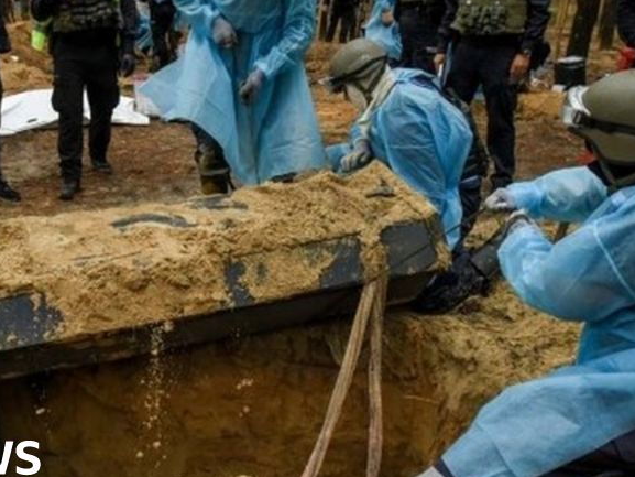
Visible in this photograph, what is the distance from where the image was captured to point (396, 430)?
3.85m

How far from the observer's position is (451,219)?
384cm

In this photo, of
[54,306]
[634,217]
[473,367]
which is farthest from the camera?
[473,367]

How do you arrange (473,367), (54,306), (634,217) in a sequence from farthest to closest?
1. (473,367)
2. (54,306)
3. (634,217)

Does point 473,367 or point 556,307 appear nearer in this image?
point 556,307

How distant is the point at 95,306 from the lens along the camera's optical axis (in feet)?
9.47

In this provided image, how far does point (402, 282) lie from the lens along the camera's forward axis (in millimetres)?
3353

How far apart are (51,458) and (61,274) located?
1.25 meters

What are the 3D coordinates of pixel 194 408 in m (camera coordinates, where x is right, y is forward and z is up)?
(-0.60, 3.71, -0.83)

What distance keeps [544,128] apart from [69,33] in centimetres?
499

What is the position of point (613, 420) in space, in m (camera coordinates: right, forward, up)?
(0.83, 2.21, -0.51)

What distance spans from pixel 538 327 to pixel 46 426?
237 centimetres

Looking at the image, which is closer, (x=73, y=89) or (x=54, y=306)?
(x=54, y=306)

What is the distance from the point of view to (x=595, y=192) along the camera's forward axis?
2932mm

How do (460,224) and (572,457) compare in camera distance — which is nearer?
(572,457)

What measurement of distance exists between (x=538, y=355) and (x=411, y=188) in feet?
3.05

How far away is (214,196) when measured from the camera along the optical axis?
12.1 feet

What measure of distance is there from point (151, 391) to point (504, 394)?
71.9 inches

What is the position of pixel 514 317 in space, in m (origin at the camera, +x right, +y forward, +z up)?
(0.96, 3.80, -0.39)

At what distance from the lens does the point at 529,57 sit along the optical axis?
517cm

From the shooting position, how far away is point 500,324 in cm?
375

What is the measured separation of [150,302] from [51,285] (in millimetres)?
383

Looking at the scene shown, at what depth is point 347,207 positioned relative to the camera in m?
3.39
